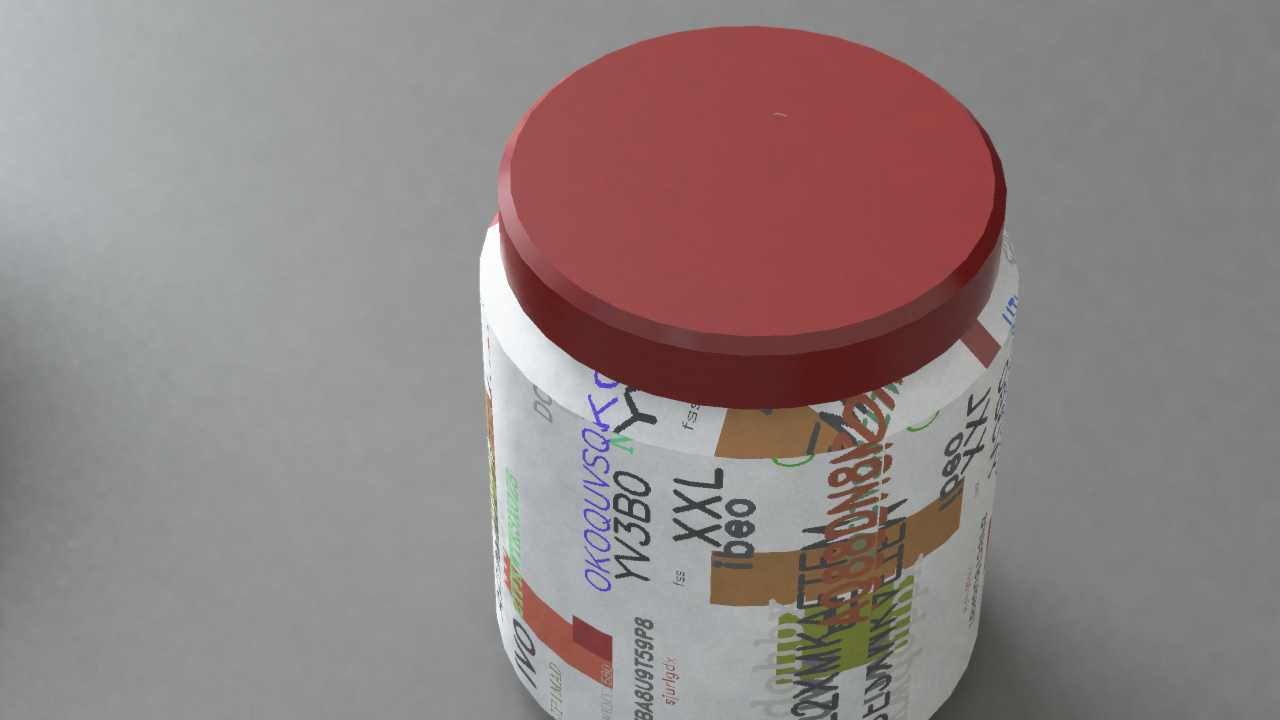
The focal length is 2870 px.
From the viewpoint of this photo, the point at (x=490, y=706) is 20 inches away.
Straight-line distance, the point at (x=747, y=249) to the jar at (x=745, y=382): 1 inch.
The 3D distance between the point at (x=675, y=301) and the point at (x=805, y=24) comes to 9 inches.
